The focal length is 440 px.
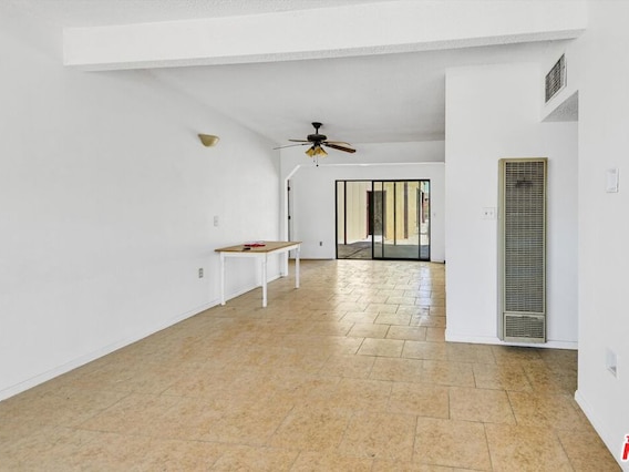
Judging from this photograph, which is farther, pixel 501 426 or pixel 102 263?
pixel 102 263

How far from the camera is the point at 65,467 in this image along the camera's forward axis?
2.02m

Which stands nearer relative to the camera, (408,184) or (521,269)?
(521,269)

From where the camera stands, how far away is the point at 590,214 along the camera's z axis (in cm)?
233

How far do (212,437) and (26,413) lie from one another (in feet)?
3.85

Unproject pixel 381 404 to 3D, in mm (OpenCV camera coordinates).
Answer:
(398, 1002, 2612)

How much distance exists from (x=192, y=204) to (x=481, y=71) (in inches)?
125

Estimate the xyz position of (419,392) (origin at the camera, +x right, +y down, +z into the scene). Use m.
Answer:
(0.66, 0.99, 2.78)

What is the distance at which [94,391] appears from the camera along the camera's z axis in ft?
9.39

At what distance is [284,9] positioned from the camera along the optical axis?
2755 millimetres

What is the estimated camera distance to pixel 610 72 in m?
2.07

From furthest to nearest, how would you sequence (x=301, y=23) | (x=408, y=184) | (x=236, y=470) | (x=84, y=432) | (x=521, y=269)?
(x=408, y=184), (x=521, y=269), (x=301, y=23), (x=84, y=432), (x=236, y=470)

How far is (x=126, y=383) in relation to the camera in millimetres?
2989

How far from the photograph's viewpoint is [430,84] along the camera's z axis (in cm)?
430

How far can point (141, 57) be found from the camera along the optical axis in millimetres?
3019

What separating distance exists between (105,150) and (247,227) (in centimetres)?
298

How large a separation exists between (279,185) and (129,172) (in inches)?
163

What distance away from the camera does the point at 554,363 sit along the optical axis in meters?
3.23

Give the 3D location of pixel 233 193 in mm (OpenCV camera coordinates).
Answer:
(-1089, -571, 5925)

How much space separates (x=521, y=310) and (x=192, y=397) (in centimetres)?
261

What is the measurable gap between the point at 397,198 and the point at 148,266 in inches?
287

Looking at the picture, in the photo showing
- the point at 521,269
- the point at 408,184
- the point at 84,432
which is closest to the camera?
the point at 84,432

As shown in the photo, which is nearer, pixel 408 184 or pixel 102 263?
pixel 102 263
